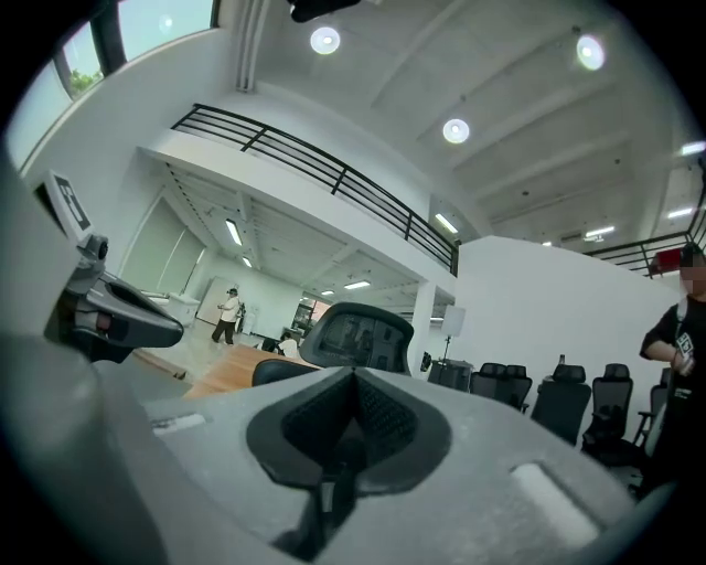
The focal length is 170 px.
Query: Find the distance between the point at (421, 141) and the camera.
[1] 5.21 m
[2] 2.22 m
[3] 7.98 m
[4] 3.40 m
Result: 4
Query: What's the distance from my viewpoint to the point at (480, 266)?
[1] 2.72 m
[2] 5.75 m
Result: 1
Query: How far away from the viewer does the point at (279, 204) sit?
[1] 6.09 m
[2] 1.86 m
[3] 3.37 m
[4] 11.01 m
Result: 2
